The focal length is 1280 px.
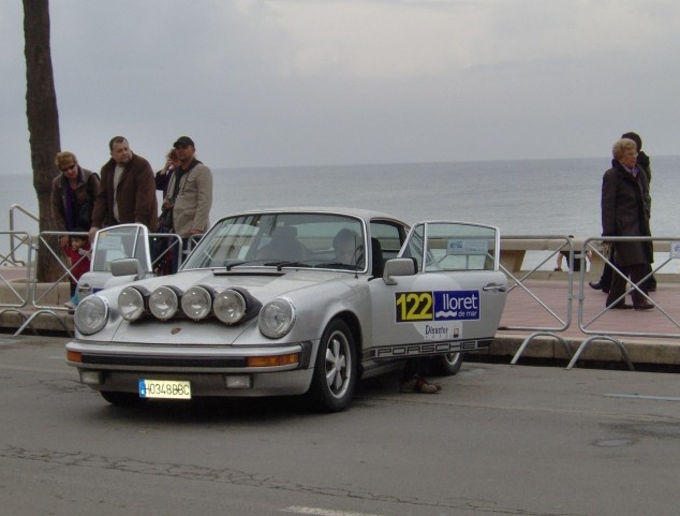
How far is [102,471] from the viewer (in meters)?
7.32

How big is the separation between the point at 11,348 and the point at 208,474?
278 inches

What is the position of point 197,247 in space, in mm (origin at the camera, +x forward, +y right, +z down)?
(10437, -1156, -87)

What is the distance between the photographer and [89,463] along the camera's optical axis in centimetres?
753

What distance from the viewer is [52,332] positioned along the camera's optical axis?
597 inches

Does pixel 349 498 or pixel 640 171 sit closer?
pixel 349 498

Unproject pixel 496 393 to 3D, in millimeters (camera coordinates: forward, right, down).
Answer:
(10358, 1259, 1091)

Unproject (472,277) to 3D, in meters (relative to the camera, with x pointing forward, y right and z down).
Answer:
(10.63, 1.10, 0.16)

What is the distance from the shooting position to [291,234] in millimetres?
10118

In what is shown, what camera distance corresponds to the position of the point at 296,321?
8.70m

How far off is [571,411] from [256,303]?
2.46 meters

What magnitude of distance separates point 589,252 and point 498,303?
10494mm

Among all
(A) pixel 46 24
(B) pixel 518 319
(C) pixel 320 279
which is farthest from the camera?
(A) pixel 46 24

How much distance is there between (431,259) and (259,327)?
7.64ft

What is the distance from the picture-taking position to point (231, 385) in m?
8.60

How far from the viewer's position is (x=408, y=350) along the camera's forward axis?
395 inches

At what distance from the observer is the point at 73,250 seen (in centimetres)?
1558

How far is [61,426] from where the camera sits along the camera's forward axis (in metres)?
8.79

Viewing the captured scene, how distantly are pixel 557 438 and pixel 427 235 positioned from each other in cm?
279

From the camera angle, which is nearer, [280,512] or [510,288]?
[280,512]

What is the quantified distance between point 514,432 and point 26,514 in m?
3.48

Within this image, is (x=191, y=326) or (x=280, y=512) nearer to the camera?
(x=280, y=512)

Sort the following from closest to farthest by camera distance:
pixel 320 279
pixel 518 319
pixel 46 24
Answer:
pixel 320 279
pixel 518 319
pixel 46 24
